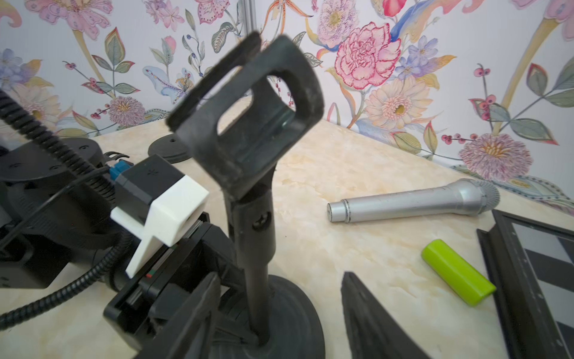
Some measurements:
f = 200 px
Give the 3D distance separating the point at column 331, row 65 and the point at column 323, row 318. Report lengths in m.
roughly 0.541 metres
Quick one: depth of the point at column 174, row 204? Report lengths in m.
roughly 0.119 metres
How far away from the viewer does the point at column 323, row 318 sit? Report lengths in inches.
roughly 7.9 inches
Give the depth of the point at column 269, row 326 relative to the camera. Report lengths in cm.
roughly 16.4 centimetres
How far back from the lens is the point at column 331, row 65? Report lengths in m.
roughly 0.544 metres
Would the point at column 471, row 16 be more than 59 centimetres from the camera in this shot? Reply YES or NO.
NO
